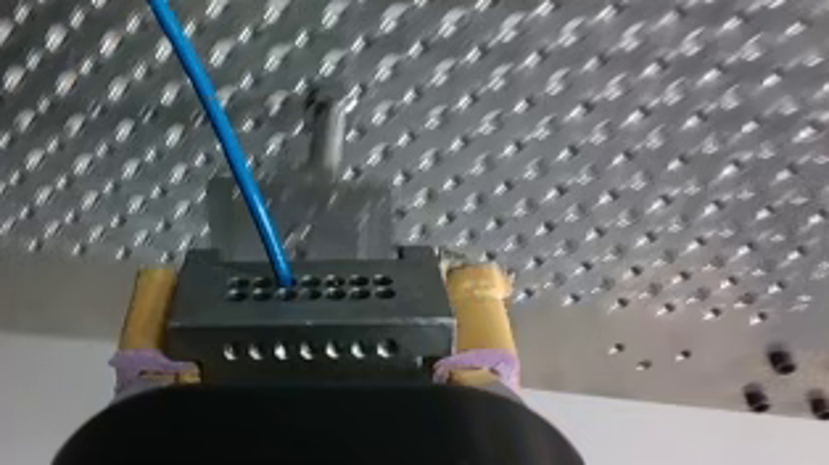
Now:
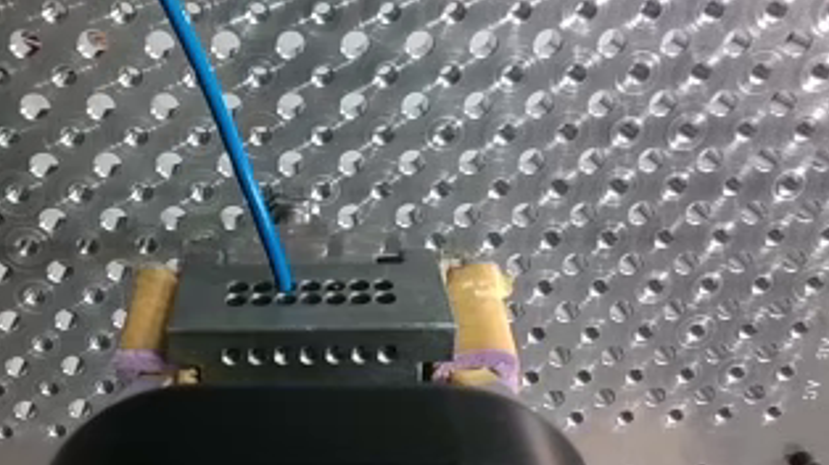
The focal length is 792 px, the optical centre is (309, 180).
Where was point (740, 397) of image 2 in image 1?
[731, 300]
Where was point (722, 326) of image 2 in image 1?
[724, 241]
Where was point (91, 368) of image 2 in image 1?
[157, 209]
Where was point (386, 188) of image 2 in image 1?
[423, 91]
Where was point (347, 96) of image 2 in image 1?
[393, 8]
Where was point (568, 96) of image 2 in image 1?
[606, 26]
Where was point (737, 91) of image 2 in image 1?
[776, 36]
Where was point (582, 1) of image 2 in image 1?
out of view
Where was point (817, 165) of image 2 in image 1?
out of view
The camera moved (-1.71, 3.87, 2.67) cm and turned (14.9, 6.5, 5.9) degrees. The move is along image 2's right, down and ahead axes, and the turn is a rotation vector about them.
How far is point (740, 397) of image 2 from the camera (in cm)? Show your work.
Same point in image 1: (731, 300)
Lens distortion: small
With the camera's turn undone = (731, 300) rotated by (-14.9, -6.5, -5.9) degrees = (666, 469)
Shift in x = 666 − 740 = -74 px
Pixels from centre = 666 − 309 = 357 px
Depth = (focal length × move right − pixels from centre × move ahead) / shift = (792 × (-1.71) − 357 × 2.67) / (-74) = (-1354.32 − 953.19) / (-74) = -2307.51 / (-74) = 31.2 cm
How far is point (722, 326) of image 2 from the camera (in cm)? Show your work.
Same point in image 1: (724, 241)
Lens distortion: small
With the camera's turn undone = (724, 241) rotated by (-14.9, -6.5, -5.9) degrees = (646, 409)
Shift in y = 409 − 326 = 83 px
Pixels from centre = 409 − 180 = 229 px
Depth = (focal length × move down − pixels from centre × move ahead) / shift = (792 × 3.87 − 229 × 2.67) / 83 = (3065.04 − 611.43) / 83 = 2453.61 / 83 = 29.6 cm
